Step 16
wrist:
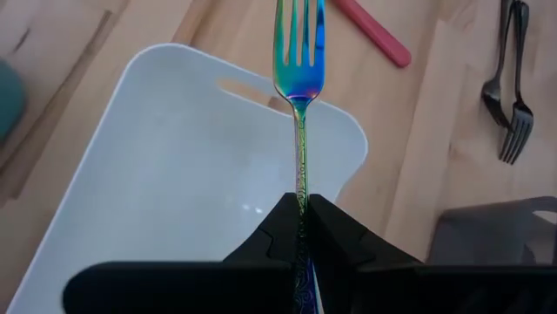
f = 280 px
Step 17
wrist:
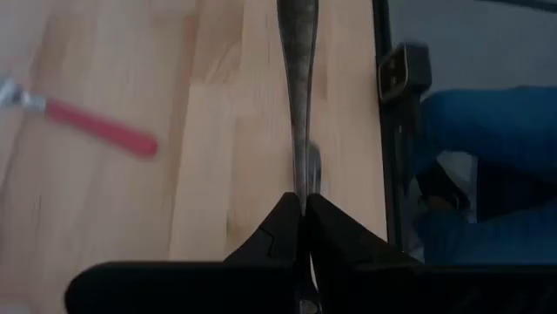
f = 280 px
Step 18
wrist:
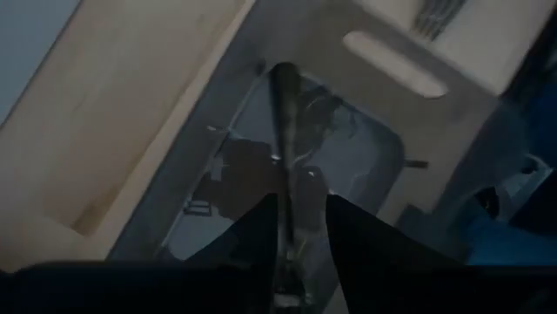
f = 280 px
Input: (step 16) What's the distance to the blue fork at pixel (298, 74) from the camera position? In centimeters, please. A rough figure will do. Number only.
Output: 11
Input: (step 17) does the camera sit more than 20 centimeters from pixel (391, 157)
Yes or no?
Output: yes
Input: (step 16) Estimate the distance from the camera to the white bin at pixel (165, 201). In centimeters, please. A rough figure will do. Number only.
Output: 21
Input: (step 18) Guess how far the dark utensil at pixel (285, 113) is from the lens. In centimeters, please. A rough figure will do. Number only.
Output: 19
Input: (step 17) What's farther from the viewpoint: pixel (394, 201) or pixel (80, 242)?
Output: pixel (394, 201)
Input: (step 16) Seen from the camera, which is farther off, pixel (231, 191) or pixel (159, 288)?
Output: pixel (231, 191)
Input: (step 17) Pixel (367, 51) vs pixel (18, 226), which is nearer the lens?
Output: pixel (18, 226)
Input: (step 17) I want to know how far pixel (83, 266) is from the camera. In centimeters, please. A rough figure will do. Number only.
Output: 23
